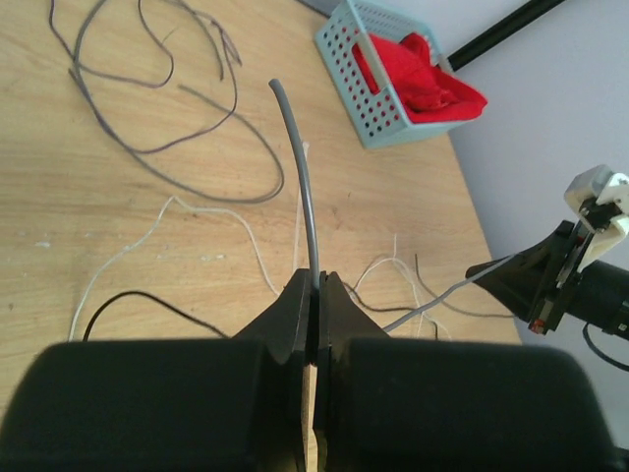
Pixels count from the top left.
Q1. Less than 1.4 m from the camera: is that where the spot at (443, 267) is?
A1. yes

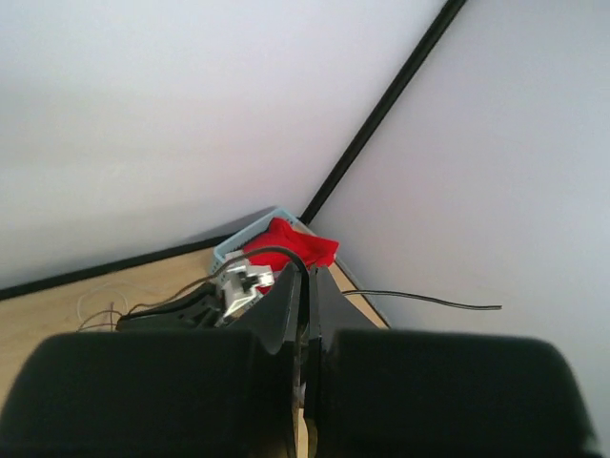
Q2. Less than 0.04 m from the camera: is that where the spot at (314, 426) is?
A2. no

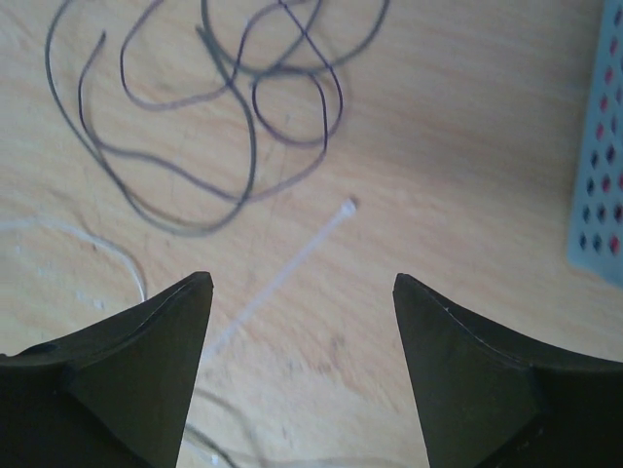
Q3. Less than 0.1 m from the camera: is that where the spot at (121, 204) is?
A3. no

